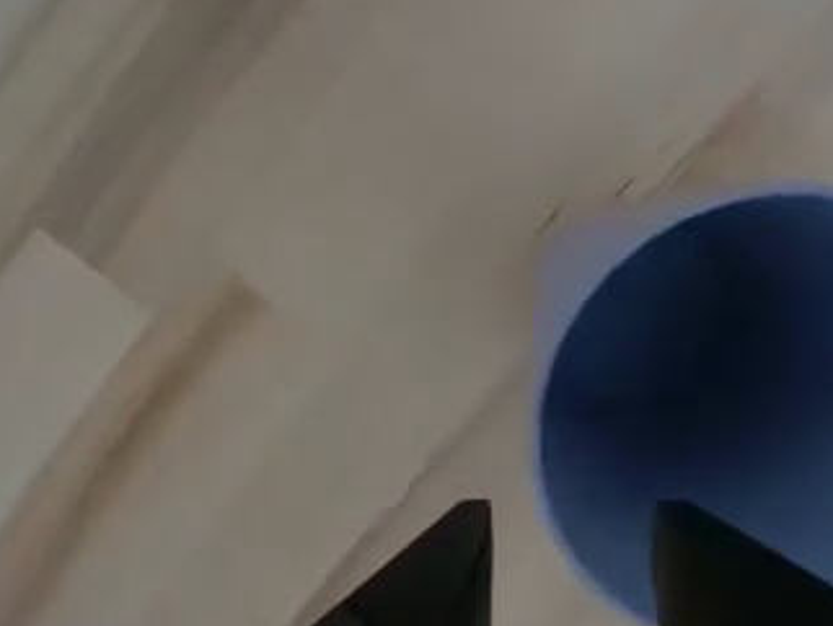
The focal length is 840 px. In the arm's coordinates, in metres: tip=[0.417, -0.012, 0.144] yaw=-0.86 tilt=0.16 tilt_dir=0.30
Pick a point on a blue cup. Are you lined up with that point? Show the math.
Blue cup: at (777, 371)
Where the gripper would land: (499, 365)
Gap right in the image ≈ 0.070 m
Gap up in the image ≈ 0.005 m
Image right, in the arm's axes = (cos(yaw), sin(yaw)) = (cos(-0.86), sin(-0.86)) = (0.652, -0.758)
Image up, in the arm's axes = (-sin(yaw), cos(yaw)) = (0.758, 0.652)
Move = gap right * image right + gap up * image up = 0.070 * (0.652, -0.758) + 0.005 * (0.758, 0.652) = (0.049, -0.050) m
Goal = tip + move = (0.417, -0.012) + (0.049, -0.050) = (0.466, -0.062) m
Distance to move = sqrt(0.049^2 + (-0.050)^2) = 0.070 m
Lined up (within 0.02 m)? 0.070 >= 0.02, so no
